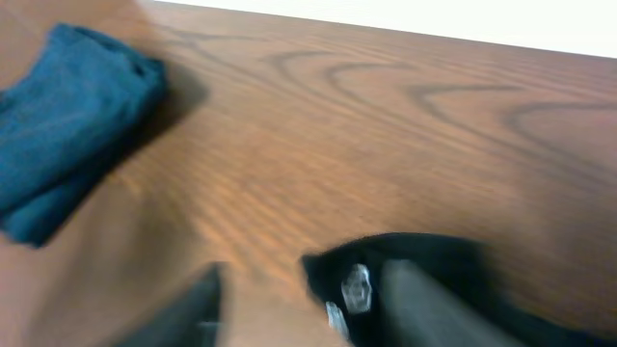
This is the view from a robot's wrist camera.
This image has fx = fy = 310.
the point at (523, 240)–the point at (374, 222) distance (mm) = 109
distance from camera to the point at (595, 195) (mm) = 233
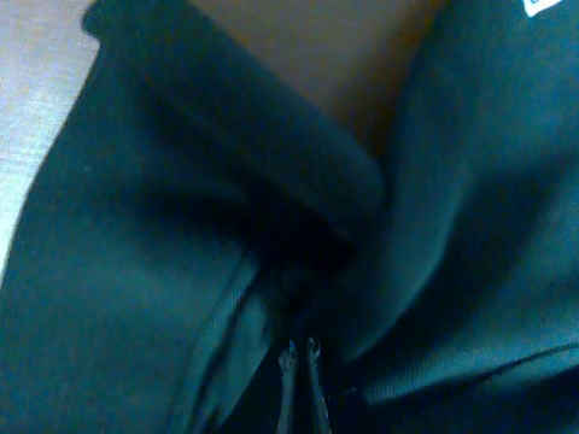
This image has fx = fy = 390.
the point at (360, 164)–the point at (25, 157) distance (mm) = 95
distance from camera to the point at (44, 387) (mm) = 134
